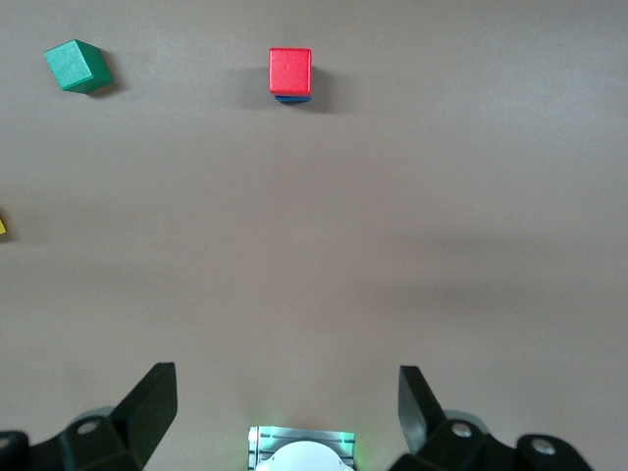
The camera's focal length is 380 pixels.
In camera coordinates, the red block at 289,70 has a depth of 45.6 centimeters.
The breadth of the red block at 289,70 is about 5.0 centimeters.
